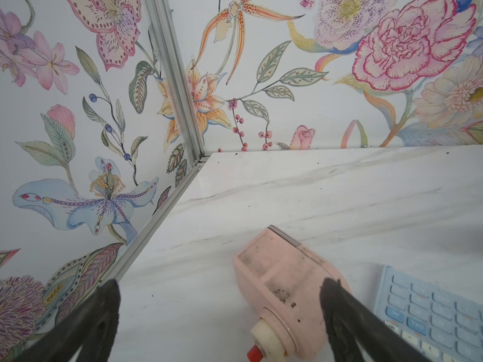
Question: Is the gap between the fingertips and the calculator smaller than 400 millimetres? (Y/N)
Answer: Y

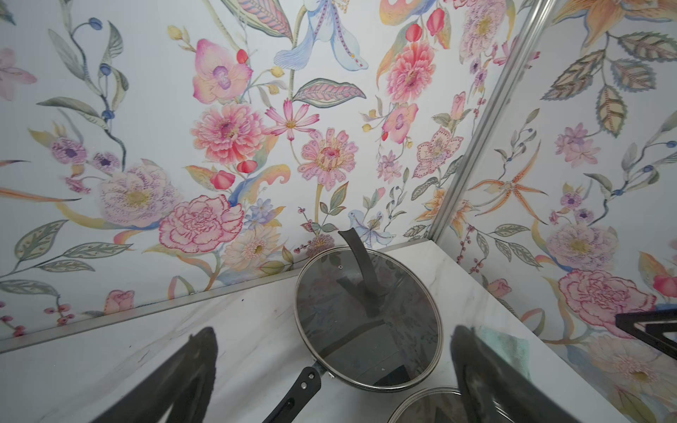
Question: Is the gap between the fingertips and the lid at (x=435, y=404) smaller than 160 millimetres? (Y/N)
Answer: N

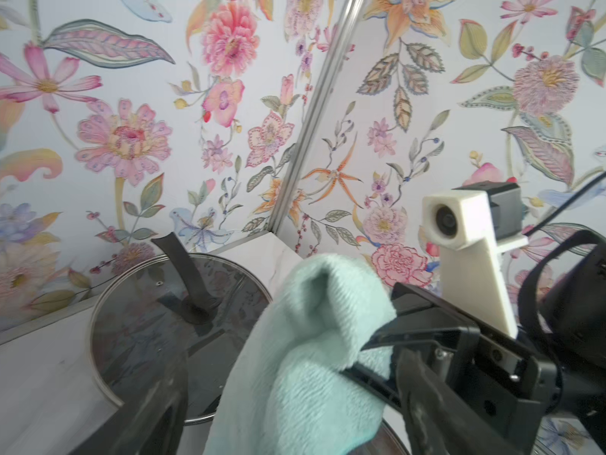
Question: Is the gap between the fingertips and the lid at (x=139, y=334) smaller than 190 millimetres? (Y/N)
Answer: N

